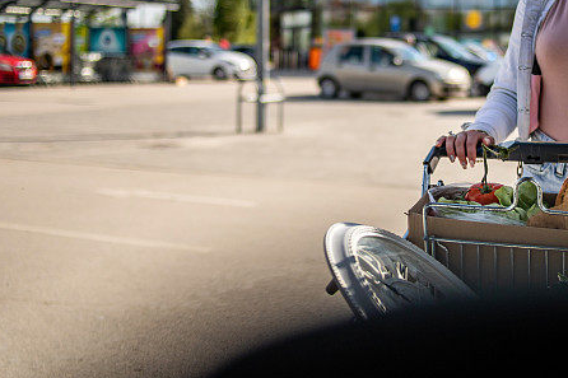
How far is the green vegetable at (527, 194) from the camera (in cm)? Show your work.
Edges: (525, 178), (525, 210)
Actual span ≈ 6.4 cm
Span in pixels = 210 - 178 = 32 px
Focal length ≈ 850 px
Depth = focal length × actual span / span in pixels = 850 × 6.4 / 32 = 170.0 cm
